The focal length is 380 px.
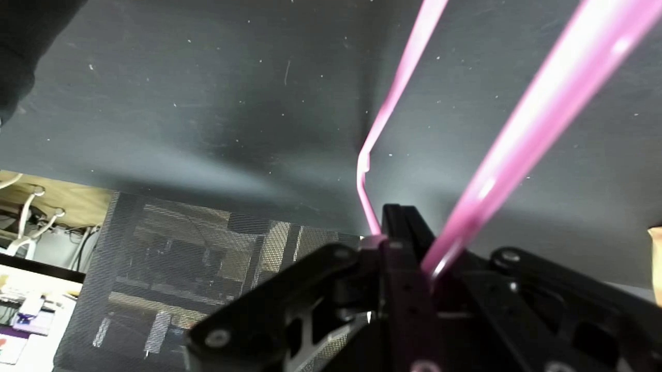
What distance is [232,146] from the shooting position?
1.232 ft

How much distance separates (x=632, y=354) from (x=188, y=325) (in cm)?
68.4

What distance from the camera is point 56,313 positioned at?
3785 millimetres

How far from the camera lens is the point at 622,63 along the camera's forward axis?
218 millimetres

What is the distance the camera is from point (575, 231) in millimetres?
408

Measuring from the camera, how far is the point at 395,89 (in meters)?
0.268

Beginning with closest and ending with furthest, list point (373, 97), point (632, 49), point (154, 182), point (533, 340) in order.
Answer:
point (533, 340)
point (632, 49)
point (373, 97)
point (154, 182)

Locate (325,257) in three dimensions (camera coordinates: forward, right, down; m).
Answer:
(0.117, -0.002, 0.021)

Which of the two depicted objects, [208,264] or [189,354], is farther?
[208,264]

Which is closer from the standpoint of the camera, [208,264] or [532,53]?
[532,53]

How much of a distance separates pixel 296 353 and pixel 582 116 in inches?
10.17

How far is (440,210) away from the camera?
418mm

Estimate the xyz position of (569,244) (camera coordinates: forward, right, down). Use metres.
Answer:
(0.439, 0.273, 0.065)

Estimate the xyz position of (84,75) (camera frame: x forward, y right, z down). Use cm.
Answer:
(31.6, -20.6, -9.4)

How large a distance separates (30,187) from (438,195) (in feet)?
12.771

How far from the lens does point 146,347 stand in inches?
25.62

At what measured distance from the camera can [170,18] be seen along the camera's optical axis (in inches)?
9.70

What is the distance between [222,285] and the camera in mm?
673

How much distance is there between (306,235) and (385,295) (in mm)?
584

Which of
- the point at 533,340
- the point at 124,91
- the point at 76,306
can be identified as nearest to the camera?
the point at 533,340

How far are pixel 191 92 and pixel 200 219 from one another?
423mm

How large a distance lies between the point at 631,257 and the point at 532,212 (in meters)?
0.160

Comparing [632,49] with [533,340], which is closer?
[533,340]
